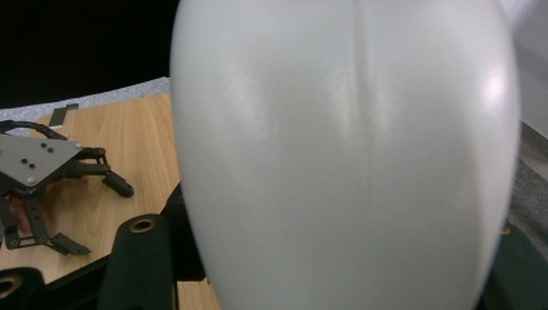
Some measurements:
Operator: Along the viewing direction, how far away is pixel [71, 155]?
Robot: 286 mm.
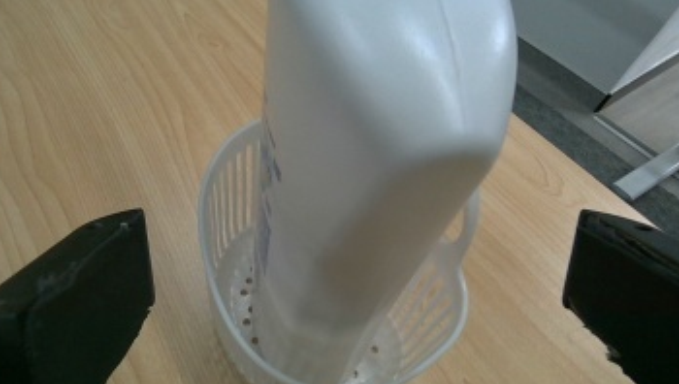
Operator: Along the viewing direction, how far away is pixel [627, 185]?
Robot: 1213 mm.
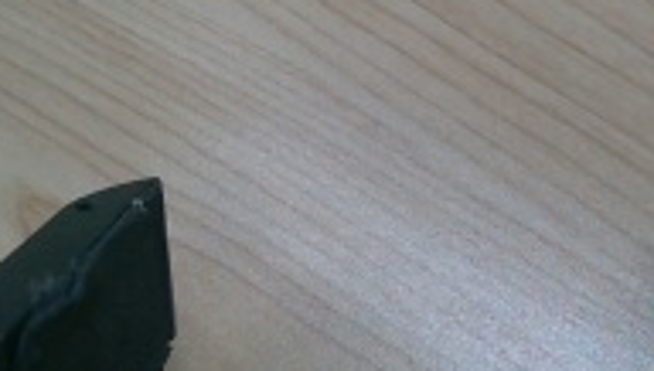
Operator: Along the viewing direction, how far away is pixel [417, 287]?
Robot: 114 mm.
